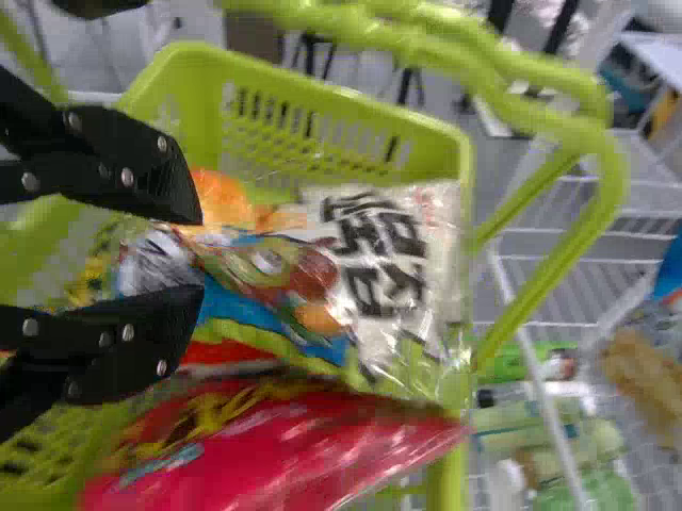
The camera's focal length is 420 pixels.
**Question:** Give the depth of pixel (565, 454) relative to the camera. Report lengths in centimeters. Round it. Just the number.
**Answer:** 34

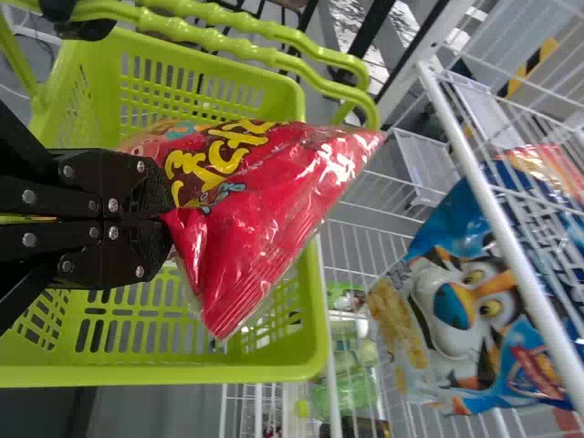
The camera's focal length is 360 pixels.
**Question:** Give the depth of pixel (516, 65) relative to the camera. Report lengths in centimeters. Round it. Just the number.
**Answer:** 183

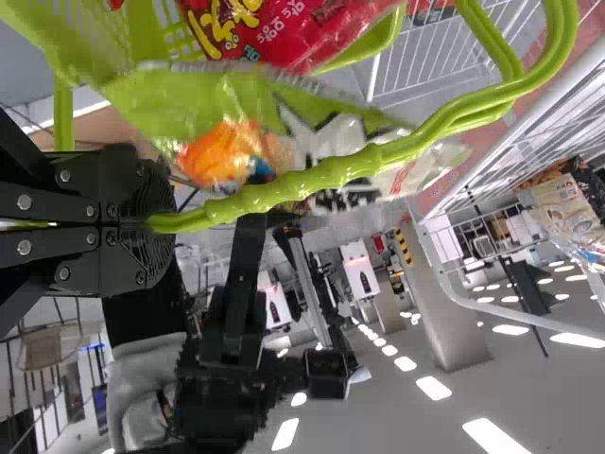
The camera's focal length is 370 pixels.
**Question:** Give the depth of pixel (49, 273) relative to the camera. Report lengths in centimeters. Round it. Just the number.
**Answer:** 13

